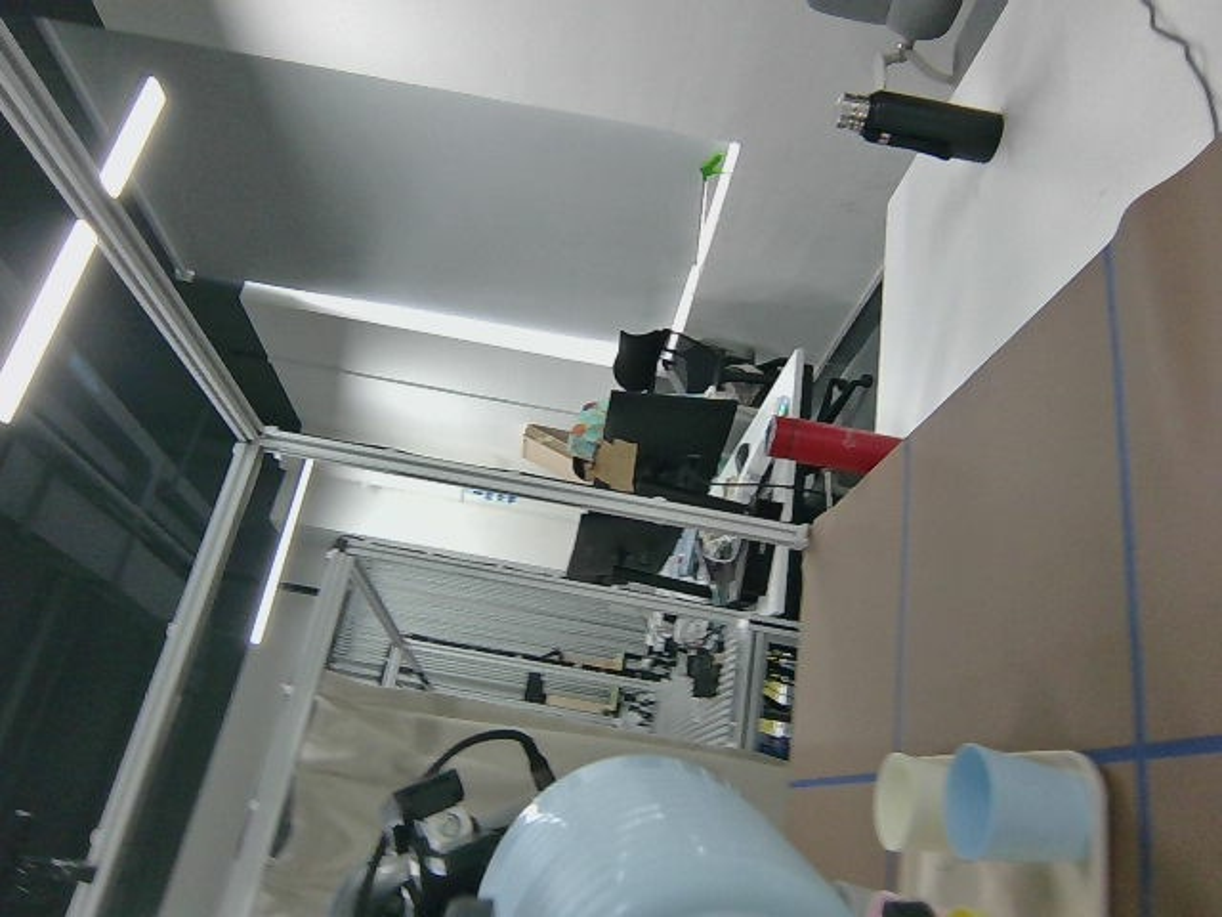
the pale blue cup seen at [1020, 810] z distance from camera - 0.578m
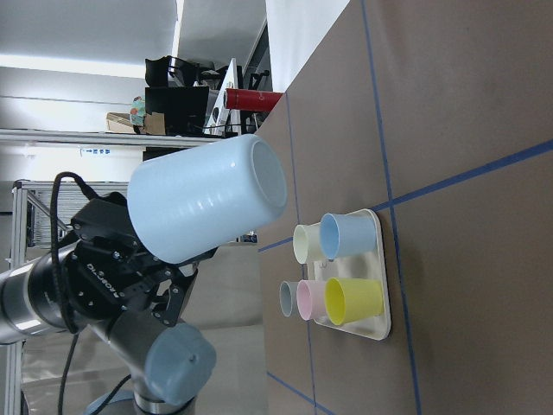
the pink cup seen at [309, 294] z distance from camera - 0.769m
